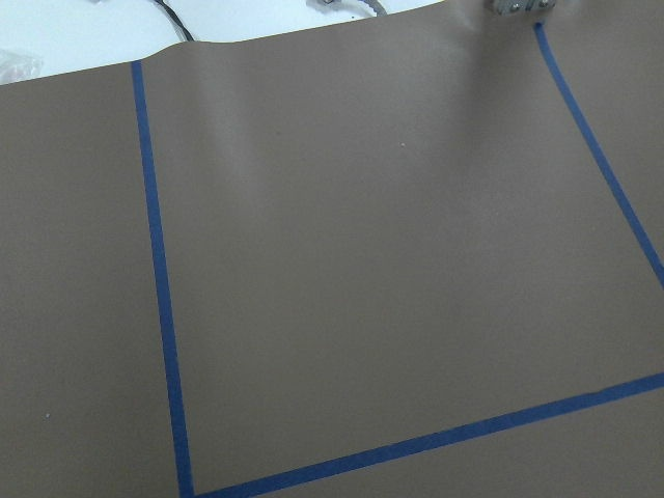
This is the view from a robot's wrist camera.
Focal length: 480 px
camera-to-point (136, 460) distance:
343 mm
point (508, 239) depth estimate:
407 mm
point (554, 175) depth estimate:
430 mm
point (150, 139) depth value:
441 mm
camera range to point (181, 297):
388 mm
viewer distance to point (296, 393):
361 mm
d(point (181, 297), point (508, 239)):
276 mm
